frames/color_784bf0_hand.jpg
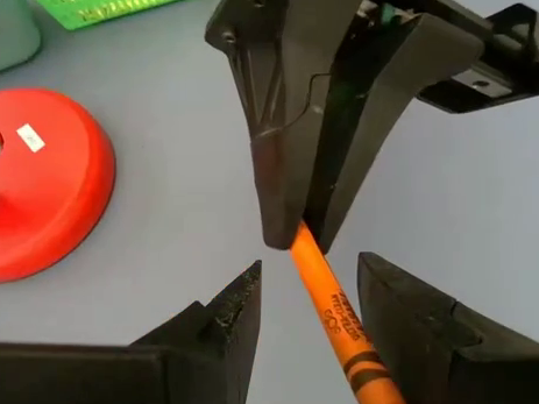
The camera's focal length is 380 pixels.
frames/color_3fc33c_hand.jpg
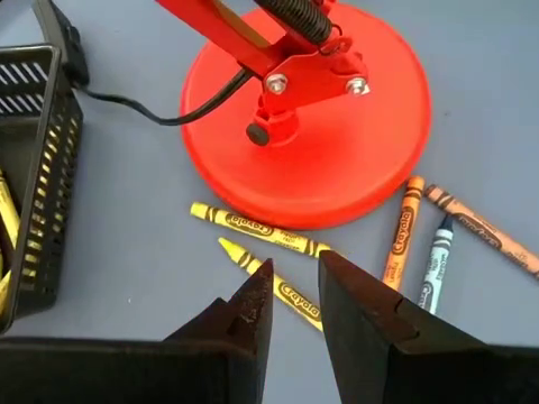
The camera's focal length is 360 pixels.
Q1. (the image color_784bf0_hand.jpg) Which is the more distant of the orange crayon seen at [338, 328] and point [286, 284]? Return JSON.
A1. {"estimate": "point [286, 284]"}

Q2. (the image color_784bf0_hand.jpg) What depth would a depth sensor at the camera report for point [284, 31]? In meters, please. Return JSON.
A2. {"estimate_m": 0.100}

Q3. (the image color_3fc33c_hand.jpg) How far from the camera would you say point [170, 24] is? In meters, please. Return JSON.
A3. {"estimate_m": 0.263}

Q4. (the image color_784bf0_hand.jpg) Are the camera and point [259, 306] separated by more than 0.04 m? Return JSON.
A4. {"estimate": true}

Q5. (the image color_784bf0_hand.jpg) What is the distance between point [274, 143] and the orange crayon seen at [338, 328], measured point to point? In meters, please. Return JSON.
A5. {"estimate_m": 0.054}

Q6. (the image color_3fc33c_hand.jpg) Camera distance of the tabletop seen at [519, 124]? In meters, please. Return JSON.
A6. {"estimate_m": 0.224}

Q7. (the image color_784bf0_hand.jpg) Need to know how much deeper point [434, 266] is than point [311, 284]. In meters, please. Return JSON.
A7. {"estimate_m": 0.141}

